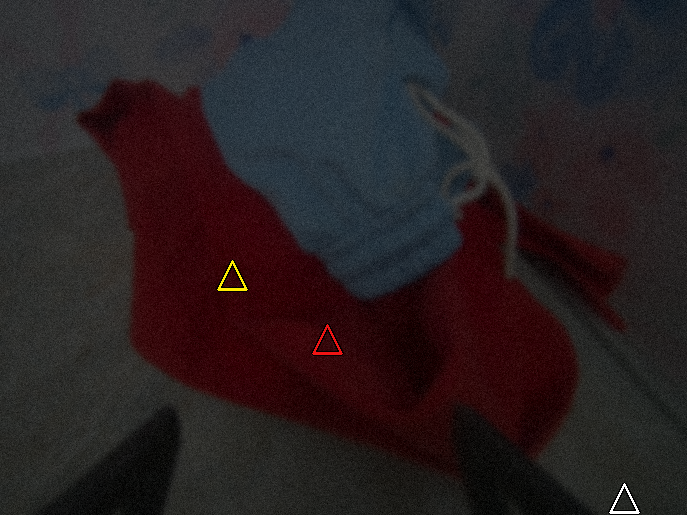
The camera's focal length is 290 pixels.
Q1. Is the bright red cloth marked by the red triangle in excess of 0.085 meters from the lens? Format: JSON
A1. {"answer": true}

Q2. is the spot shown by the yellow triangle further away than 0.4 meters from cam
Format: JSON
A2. {"answer": false}

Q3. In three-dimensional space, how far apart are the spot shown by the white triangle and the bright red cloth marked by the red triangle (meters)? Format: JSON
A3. {"answer_m": 0.171}

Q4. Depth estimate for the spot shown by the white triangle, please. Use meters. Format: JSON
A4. {"answer_m": 0.160}

